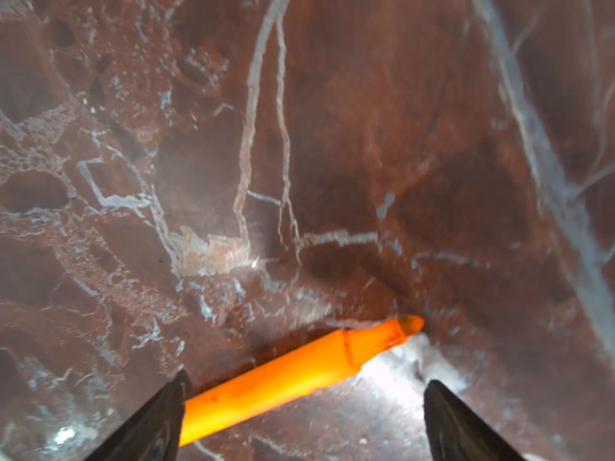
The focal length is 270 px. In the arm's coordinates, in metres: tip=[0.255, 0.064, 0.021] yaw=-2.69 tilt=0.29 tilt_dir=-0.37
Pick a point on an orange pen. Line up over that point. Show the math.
Orange pen: pixel (330, 360)
Where the gripper would land: (306, 379)
Gap right in the image ≈ 0.009 m
Gap up in the image ≈ 0.009 m
Image right, in the arm's axes = (cos(yaw), sin(yaw)) = (cos(-2.69), sin(-2.69)) = (-0.900, -0.436)
Image up, in the arm's axes = (-sin(yaw), cos(yaw)) = (0.436, -0.900)
Move = gap right * image right + gap up * image up = 0.009 * (-0.900, -0.436) + 0.009 * (0.436, -0.900) = (-0.004, -0.012) m
Goal = tip + move = (0.255, 0.064) + (-0.004, -0.012) = (0.251, 0.052) m
Distance to move = sqrt((-0.004)^2 + (-0.012)^2) = 0.013 m
Lined up already (within 0.02 m)? 0.013 < 0.02, so yes
